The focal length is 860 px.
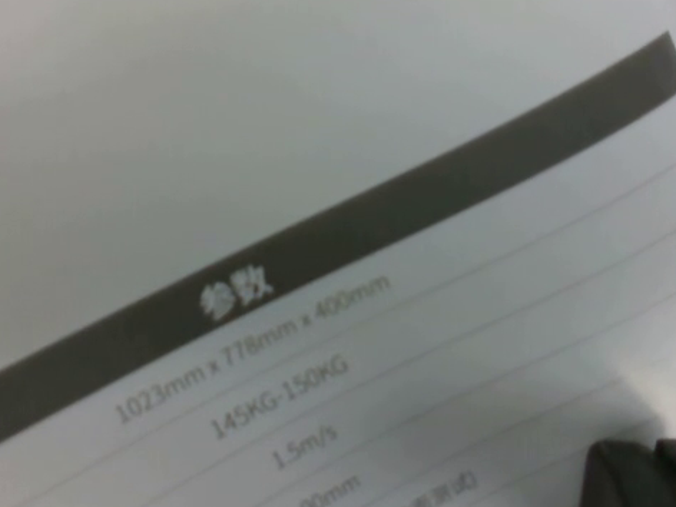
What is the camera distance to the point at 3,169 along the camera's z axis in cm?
9.4

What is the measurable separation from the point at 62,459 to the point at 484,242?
0.056m

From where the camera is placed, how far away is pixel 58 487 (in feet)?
0.310

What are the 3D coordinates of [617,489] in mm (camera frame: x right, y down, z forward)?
(31, 27, 98)

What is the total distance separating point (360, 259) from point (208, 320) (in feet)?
0.064

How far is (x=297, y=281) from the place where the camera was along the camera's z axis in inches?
4.04

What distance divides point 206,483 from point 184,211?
0.031m

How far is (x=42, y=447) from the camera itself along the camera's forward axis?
95 millimetres

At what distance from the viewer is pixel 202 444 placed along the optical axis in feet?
0.318

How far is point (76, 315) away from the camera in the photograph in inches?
3.82

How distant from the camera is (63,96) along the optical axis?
95 millimetres

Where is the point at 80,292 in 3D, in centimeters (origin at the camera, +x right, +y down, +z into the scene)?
(-2.9, 0.4, 9.6)

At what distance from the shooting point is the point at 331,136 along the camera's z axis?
0.102 meters

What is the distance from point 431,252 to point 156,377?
3.6cm

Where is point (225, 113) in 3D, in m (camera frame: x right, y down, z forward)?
(-0.013, -0.016, 0.098)

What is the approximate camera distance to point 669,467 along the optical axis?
0.102 m
